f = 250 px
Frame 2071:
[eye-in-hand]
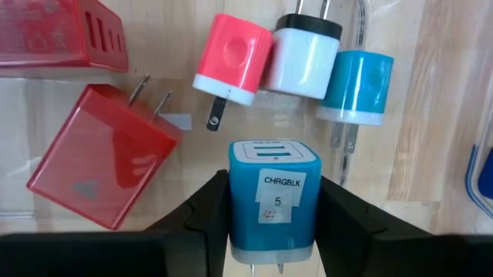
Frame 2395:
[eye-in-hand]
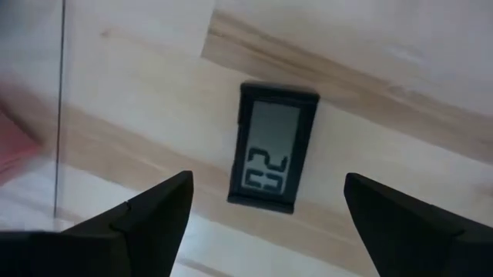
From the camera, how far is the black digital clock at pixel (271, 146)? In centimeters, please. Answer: 12.4
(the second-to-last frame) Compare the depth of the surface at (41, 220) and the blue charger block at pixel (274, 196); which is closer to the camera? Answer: blue charger block at pixel (274, 196)
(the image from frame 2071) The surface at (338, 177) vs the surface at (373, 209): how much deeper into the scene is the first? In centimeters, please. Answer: 9.3
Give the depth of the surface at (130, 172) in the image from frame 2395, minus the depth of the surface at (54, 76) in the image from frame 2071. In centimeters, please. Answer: 3.1
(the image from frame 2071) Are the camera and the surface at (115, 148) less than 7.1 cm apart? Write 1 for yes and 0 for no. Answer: 0
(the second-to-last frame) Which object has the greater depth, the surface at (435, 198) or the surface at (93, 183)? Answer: surface at (435, 198)
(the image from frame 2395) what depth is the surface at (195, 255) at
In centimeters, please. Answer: 16.9
